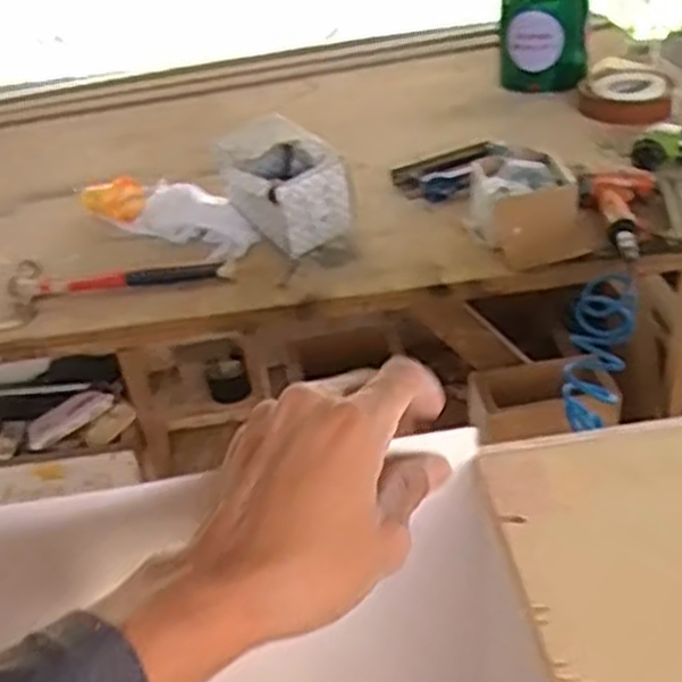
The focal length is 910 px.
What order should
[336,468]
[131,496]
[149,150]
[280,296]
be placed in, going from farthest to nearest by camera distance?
1. [149,150]
2. [280,296]
3. [131,496]
4. [336,468]

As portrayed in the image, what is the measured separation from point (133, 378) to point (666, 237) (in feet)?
2.545

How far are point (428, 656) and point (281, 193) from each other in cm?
86.0

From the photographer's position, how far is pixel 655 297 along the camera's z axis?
1.524 meters

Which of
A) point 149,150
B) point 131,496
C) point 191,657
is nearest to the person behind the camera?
point 191,657

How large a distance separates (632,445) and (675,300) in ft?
3.832

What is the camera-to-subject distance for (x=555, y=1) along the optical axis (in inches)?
65.56

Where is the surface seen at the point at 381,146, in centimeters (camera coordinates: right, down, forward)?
(7.1, -33.3, 159.7)

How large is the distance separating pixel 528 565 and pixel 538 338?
2.196 m

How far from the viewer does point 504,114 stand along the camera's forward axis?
1.671 metres

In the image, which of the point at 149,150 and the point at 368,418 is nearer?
the point at 368,418

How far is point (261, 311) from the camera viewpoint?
130.8 cm

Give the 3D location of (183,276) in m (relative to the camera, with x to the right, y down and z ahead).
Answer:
(-0.222, -0.090, 1.313)

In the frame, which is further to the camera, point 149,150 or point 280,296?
point 149,150

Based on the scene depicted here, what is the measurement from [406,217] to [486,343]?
234 mm

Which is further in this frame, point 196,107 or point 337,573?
point 196,107

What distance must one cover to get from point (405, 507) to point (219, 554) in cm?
8.8

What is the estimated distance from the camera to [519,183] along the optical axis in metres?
1.270

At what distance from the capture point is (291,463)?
14.02 inches

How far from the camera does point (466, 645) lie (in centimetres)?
52.5

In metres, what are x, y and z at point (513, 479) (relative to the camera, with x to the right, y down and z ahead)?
(0.078, 0.063, 0.408)

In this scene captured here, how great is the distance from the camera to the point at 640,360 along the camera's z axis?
157.2 cm

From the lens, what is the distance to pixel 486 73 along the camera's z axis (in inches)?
71.07
